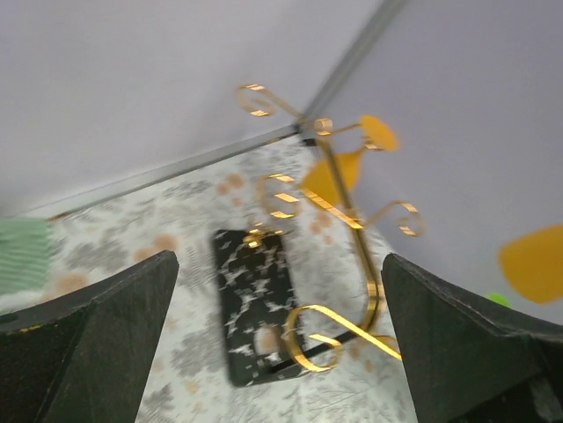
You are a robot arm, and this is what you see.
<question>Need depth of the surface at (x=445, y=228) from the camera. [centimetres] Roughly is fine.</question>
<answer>81 cm.</answer>
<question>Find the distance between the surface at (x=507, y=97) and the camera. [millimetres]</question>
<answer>636 mm.</answer>
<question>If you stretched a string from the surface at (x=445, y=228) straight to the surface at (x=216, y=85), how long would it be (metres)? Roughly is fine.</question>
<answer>0.61 m.</answer>
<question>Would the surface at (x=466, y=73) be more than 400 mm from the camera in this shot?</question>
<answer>Yes.</answer>
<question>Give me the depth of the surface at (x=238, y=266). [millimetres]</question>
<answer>597 mm.</answer>
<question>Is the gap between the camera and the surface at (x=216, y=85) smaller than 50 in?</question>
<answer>Yes.</answer>
